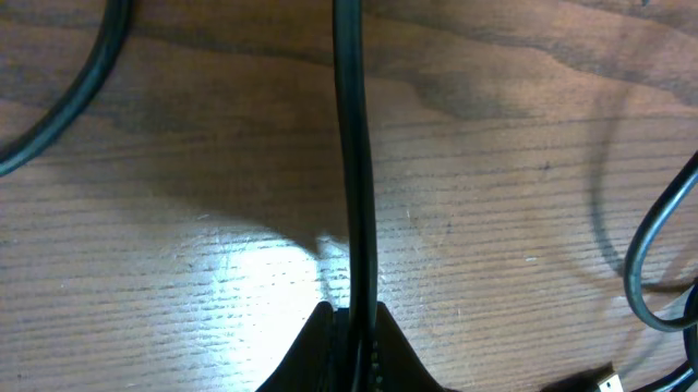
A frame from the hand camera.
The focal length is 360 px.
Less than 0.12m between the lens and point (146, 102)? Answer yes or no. yes
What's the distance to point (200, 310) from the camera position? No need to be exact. 11cm
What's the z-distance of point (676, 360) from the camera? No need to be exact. 18cm
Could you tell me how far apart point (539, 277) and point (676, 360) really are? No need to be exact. 11cm
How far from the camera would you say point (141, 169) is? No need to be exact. 9cm
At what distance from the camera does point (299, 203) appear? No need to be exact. 11cm
